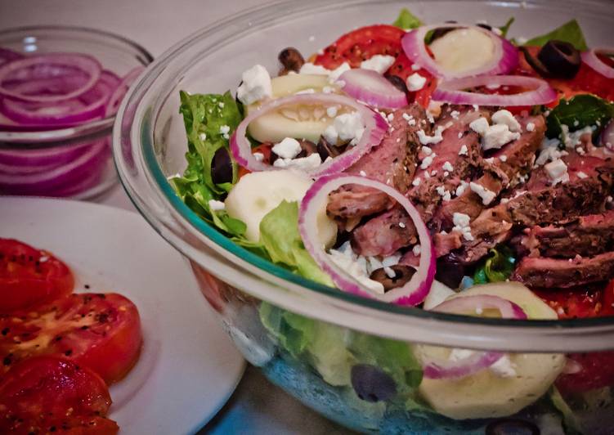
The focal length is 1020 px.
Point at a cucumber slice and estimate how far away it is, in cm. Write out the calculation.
Location: (491, 383)
Edge pixels: (455, 418), (549, 307)
Size in the image = √((549 - 455)² + (418 - 307)²) = 145 px
Actual size ≈ 4.9 cm
Depth = focal length × actual size / size in the image = 1020 × 4.9 / 145 = 34.5 cm
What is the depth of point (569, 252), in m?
0.404
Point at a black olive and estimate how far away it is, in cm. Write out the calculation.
Location: (372, 383)
Edge pixels: (351, 372), (394, 395)
Size in the image = √((394 - 351)² + (395 - 372)²) = 49 px
Actual size ≈ 1.7 cm
Depth = focal length × actual size / size in the image = 1020 × 1.7 / 49 = 35.4 cm
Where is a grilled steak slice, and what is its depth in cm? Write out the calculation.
Location: (382, 169)
Edge pixels: (339, 225), (424, 112)
Size in the image = √((424 - 339)² + (225 - 112)²) = 141 px
Actual size ≈ 5.9 cm
Depth = focal length × actual size / size in the image = 1020 × 5.9 / 141 = 42.7 cm
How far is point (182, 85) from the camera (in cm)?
46.8
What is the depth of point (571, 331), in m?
0.324
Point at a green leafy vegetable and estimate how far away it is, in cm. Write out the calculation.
Location: (289, 242)
Edge pixels: (270, 211), (326, 284)
Size in the image = √((326 - 270)² + (284 - 211)²) = 92 px
Actual size ≈ 3.5 cm
Depth = focal length × actual size / size in the image = 1020 × 3.5 / 92 = 38.8 cm
